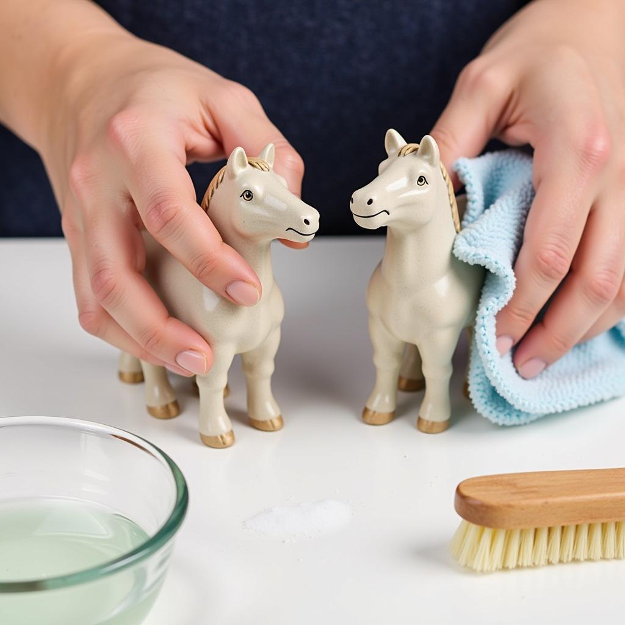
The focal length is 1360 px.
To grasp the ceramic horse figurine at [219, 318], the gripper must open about 65 millimetres.
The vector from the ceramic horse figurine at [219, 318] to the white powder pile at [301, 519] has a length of 103 millimetres.
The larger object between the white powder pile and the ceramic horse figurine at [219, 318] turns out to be the ceramic horse figurine.
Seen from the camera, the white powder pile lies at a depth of 596 millimetres.
